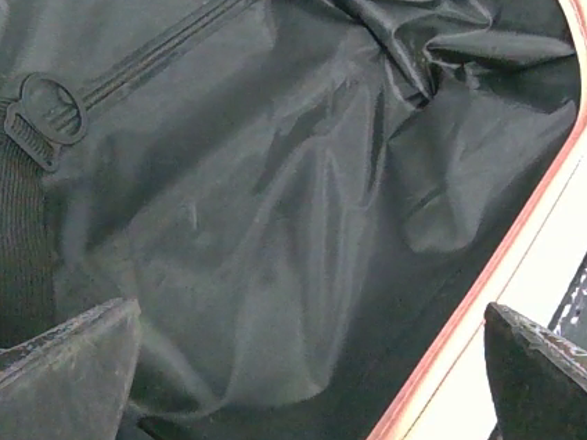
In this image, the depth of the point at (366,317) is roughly 32.5 centimetres.
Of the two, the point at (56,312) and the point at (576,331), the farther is the point at (576,331).
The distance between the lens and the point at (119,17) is 33.0 centimetres.
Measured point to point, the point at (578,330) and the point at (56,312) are 40.3 centimetres apart.
